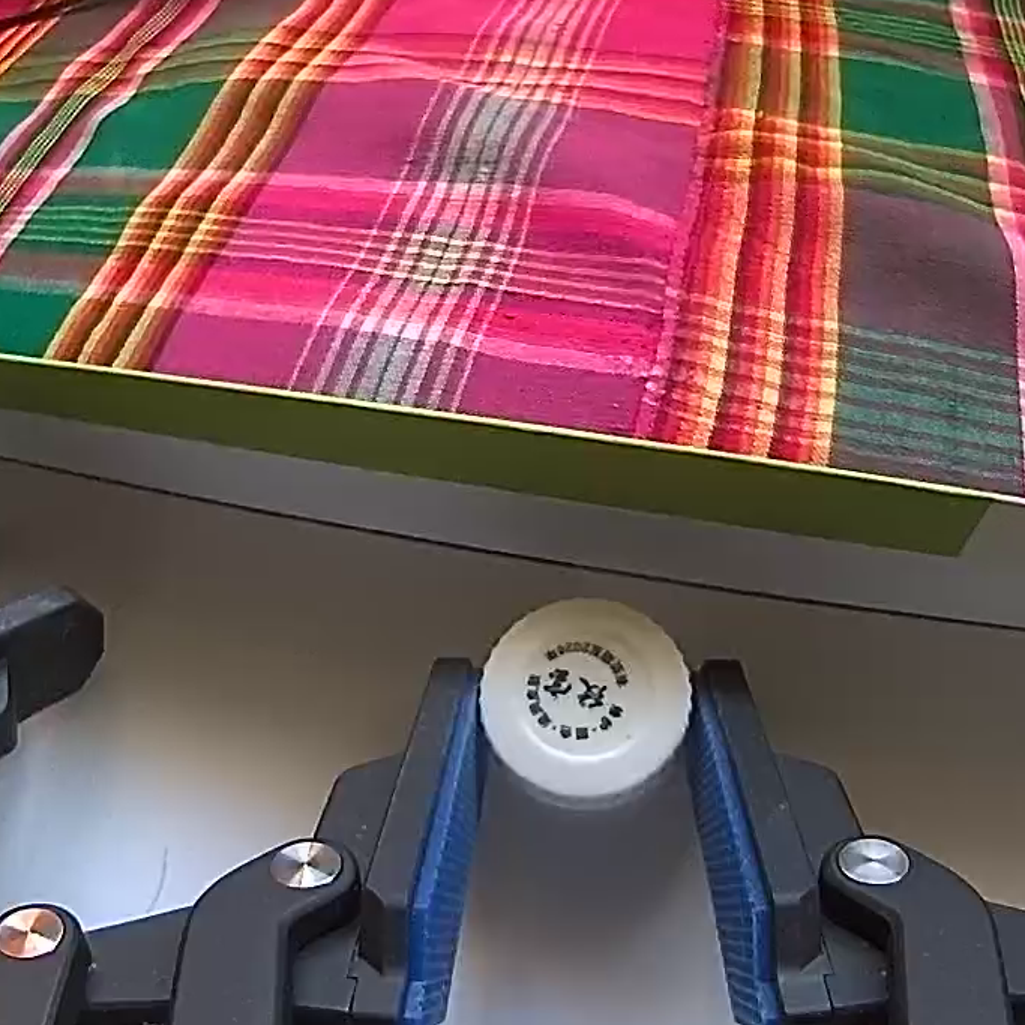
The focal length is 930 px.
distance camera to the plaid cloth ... 19.5 centimeters
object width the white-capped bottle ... 2.7 centimeters
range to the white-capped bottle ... 11.2 centimeters
